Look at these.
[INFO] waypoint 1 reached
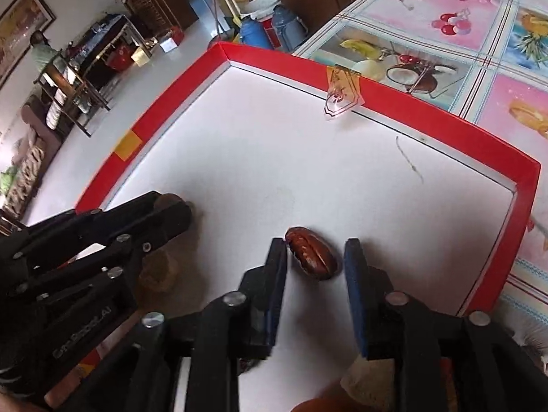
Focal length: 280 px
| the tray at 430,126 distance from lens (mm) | 138 |
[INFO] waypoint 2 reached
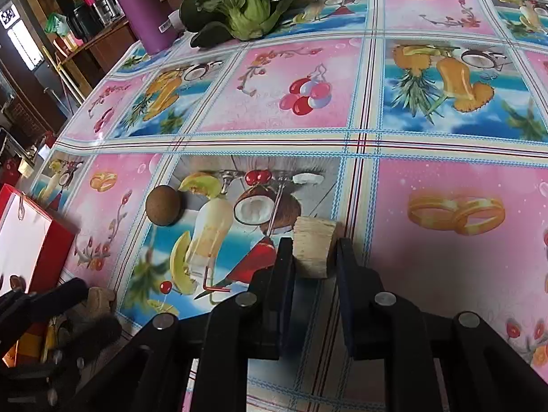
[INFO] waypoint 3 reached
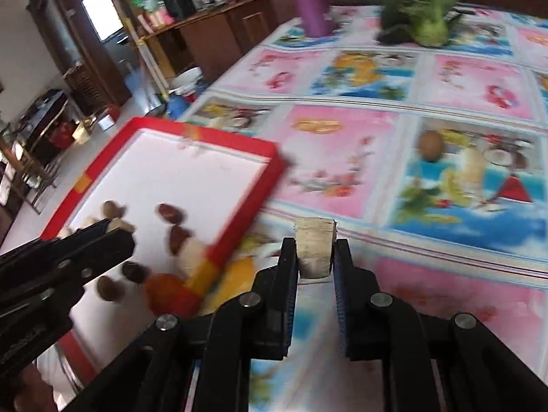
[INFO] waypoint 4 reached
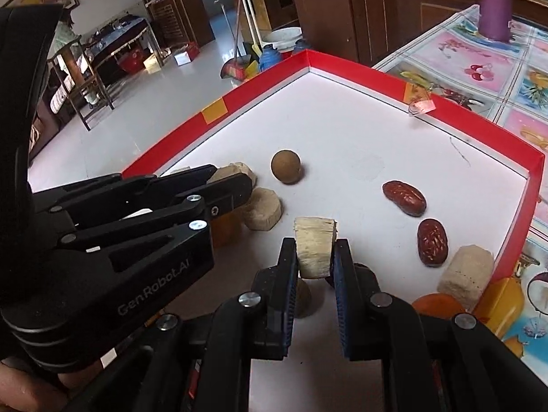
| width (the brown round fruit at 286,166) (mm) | 21 |
